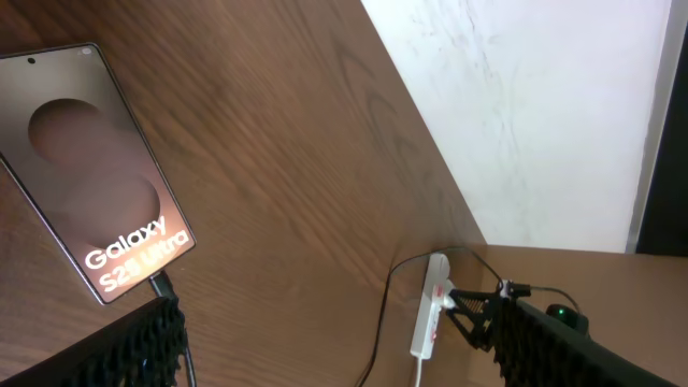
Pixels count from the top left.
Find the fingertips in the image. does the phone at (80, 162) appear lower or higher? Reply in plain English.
In the image, the phone at (80, 162) appears higher than the fingertips.
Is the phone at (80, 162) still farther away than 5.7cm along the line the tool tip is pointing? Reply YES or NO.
YES
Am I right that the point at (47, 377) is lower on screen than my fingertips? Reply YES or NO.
YES.
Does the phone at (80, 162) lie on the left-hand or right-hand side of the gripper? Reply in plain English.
The side of the gripper that the phone at (80, 162) is on is the left.
